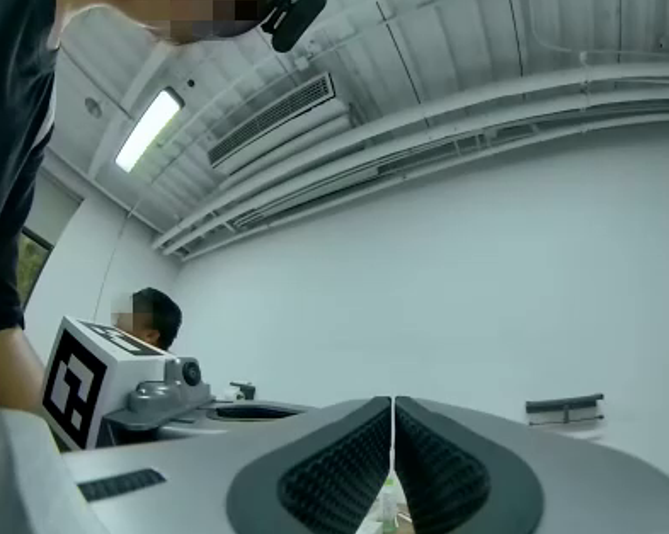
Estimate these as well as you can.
need distance the surface at <382, 391> to the surface at <385, 272>
A rough figure will do.

Roughly 0.7 meters

The surface at <477, 159> and the surface at <395, 167>: distance? A rough figure will do.

Roughly 0.6 meters

Of the two, the surface at <395, 167> and the surface at <506, 97>, which is closest to the camera?

The surface at <506, 97>

Camera distance of the surface at <257, 386>? A rough figure will do.

Roughly 1.6 meters

What is the depth value of the surface at <477, 159>? A rough figure will do.

Roughly 1.5 meters

For the log: distance between the surface at <257, 386> and the surface at <506, 97>? A rough figure will do.

Roughly 2.5 meters

